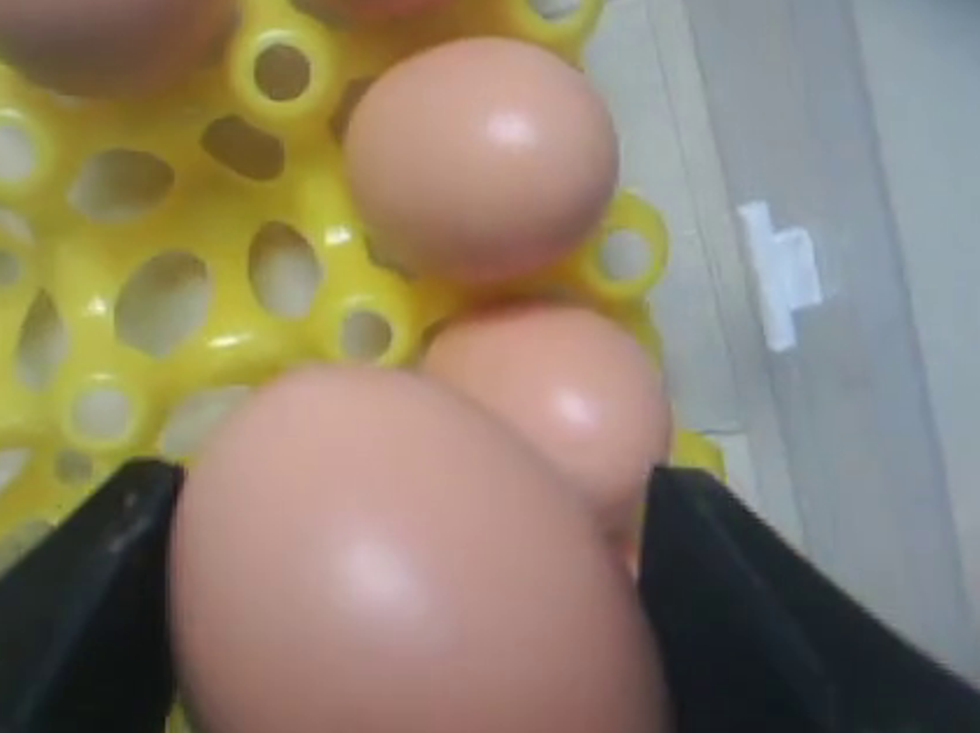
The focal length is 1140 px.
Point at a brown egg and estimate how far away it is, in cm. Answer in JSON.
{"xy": [417, 655], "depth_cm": 9.3}
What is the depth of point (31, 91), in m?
0.193
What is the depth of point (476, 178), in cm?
17.5
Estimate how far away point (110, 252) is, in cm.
21.3
